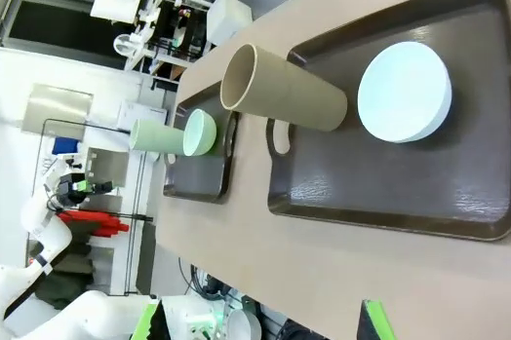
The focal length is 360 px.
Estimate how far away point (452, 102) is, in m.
0.332
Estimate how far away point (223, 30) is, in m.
2.509
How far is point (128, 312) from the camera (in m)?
0.882
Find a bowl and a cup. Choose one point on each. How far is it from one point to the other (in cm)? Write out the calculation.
Bowl: pixel (404, 93), depth ≈ 33.7 cm
Cup: pixel (263, 85), depth ≈ 38.6 cm
Difference across the image ≈ 14.8 cm
Depth difference = 38.6 - 33.7 = 4.9 cm
Distance = sqrt(difference across the image^2 + depth difference^2) = sqrt(14.8^2 + 4.9^2) = 15.6 cm
